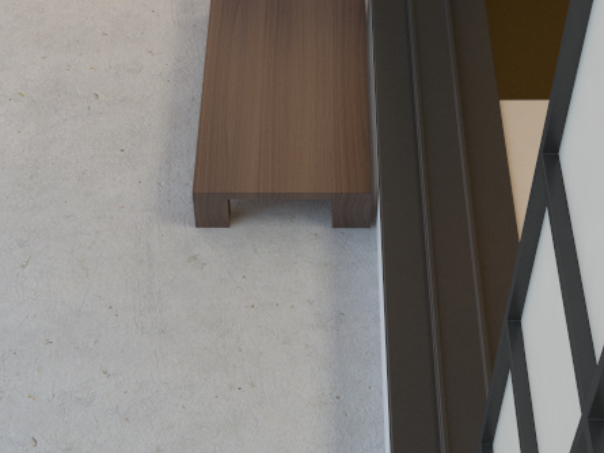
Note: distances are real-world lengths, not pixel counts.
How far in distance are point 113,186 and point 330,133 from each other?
464 millimetres

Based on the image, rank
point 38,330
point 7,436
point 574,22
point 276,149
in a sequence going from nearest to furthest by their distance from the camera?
1. point 574,22
2. point 7,436
3. point 38,330
4. point 276,149

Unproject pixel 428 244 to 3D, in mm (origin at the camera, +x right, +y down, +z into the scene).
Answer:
(225, 34, 2170)

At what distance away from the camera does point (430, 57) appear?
2530 mm

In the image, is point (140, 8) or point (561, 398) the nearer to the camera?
point (561, 398)

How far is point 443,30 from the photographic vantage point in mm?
2592

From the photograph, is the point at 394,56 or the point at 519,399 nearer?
the point at 519,399

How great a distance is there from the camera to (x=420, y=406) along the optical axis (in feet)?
6.39

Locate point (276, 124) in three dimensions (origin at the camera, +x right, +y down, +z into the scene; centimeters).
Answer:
(-5, -21, 247)

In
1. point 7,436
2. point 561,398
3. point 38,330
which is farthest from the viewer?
point 38,330

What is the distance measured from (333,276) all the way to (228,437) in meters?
0.42

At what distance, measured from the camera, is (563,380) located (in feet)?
3.73

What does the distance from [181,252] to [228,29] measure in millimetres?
587

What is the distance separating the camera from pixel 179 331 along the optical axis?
223 cm

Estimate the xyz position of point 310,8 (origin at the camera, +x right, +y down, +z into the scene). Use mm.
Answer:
(16, -487, 2725)

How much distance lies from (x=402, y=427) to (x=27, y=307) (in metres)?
0.79

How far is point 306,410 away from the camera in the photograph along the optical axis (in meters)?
2.11

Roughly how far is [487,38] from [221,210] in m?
0.69

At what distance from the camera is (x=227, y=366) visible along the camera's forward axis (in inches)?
85.5

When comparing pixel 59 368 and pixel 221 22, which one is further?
pixel 221 22

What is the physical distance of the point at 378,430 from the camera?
6.83ft

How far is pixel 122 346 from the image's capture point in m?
2.20

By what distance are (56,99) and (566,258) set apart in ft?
5.90
